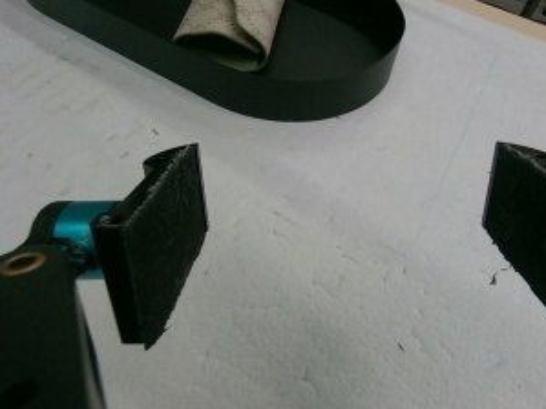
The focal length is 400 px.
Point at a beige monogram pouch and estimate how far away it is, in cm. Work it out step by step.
Location: (227, 30)
Edges: (194, 0), (277, 24)
Apparent span = sqrt((277 - 194)**2 + (24 - 0)**2) = 86 px
True span ~ 5.3 cm
Depth = focal length * true span / apparent span = 400 * 5.3 / 86 = 24.7 cm
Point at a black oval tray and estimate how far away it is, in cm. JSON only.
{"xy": [329, 31], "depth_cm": 29.4}
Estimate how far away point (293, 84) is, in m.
0.211
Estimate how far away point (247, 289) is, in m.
0.166
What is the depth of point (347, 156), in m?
0.221
